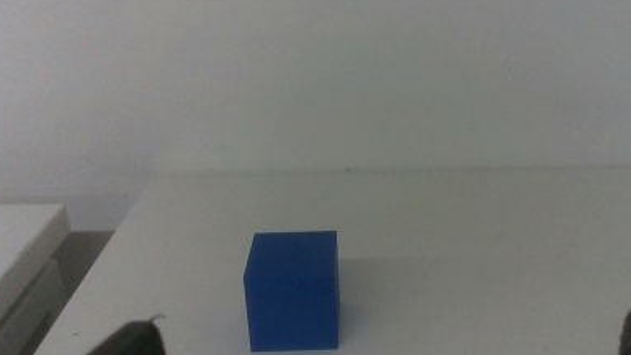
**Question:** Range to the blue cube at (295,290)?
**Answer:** 409 mm

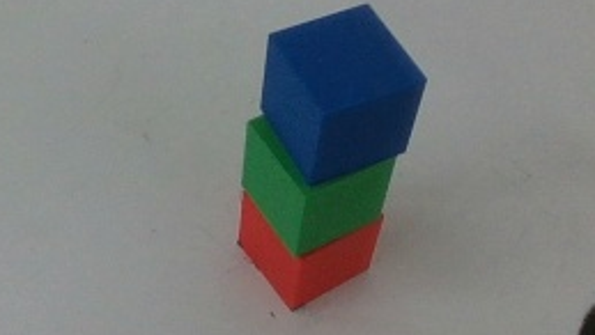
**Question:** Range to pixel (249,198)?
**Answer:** 517 mm

